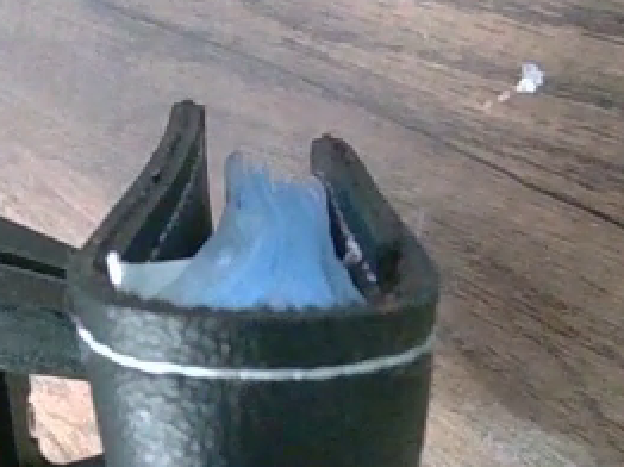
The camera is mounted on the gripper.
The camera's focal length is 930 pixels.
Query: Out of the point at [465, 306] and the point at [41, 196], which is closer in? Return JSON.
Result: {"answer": "point at [465, 306]"}
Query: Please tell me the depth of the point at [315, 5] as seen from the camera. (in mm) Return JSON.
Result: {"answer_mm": 206}
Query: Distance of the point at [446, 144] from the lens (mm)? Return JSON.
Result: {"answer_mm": 182}
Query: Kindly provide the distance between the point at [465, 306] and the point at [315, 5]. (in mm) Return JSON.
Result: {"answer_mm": 74}
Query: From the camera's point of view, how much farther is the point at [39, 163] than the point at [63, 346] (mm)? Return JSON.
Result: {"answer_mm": 166}
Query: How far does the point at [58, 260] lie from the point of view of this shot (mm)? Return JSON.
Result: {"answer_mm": 146}
